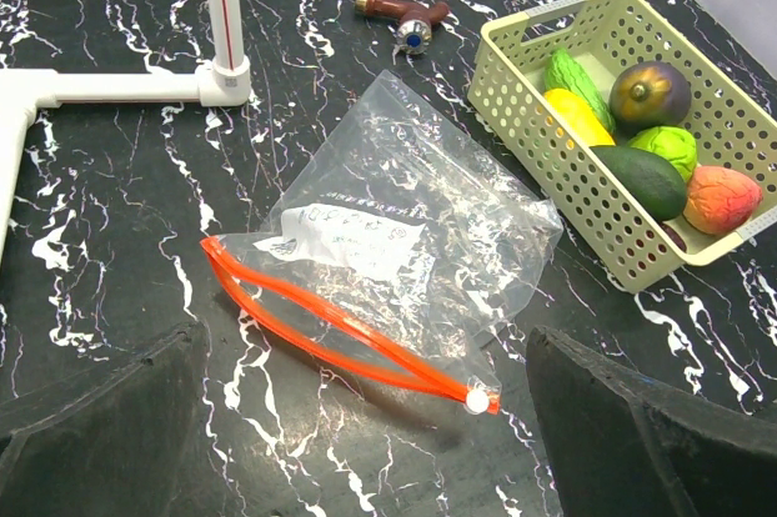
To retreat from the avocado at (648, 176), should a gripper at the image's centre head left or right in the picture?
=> left
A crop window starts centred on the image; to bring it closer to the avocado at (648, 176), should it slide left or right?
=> right
